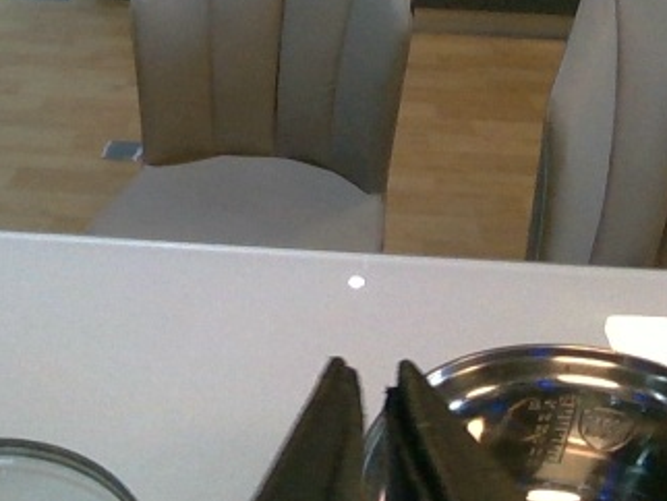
Give me the range from the camera to the spot at (270,67). I need it in m.
In this image, the depth of the spot at (270,67) is roughly 1.50 meters.
Tell me how far into the scene the spot at (154,203) sits, measured from the camera. I need it in m.
In camera coordinates, the spot at (154,203) has a depth of 1.41 meters.
dist the spot at (210,46) to the spot at (270,67)? I need it in m.
Measured in 3D, the distance from the spot at (210,46) to the spot at (270,67) is 0.12 meters.
